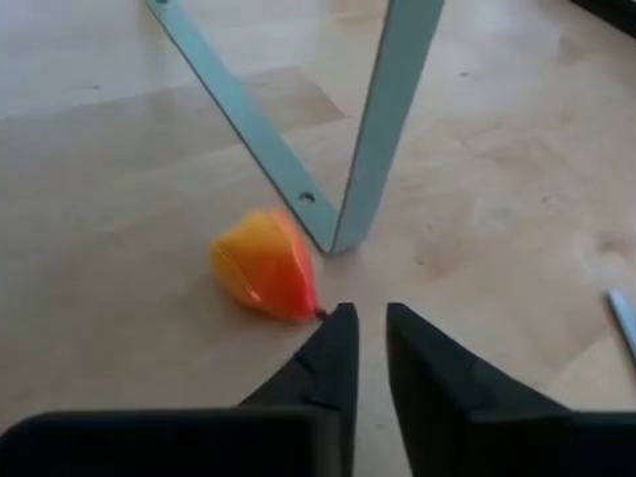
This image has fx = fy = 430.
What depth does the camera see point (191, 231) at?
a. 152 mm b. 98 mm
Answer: a
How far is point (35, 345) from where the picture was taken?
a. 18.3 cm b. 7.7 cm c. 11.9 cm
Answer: c
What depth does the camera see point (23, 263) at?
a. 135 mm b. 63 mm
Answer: a
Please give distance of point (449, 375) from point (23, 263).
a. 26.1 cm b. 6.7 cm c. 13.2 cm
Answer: c
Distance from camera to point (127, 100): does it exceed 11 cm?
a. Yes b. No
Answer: a
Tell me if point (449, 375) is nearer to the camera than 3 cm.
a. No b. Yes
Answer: a
